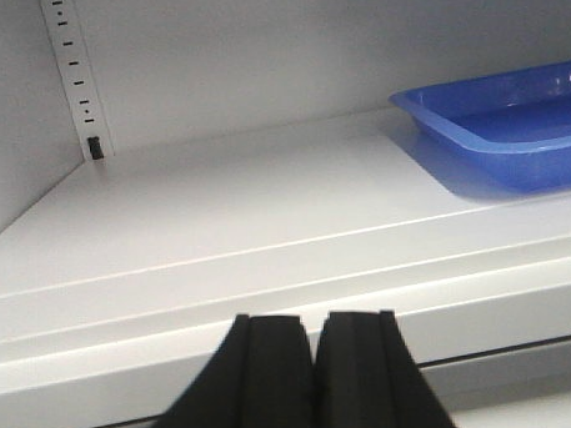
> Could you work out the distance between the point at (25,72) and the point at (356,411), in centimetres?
53.7 centimetres
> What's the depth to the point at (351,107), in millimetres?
667 millimetres
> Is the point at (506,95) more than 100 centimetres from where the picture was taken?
nope
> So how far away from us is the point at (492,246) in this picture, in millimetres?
279 millimetres
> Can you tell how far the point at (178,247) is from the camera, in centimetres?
35.3 centimetres
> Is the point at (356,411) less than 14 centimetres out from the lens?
yep
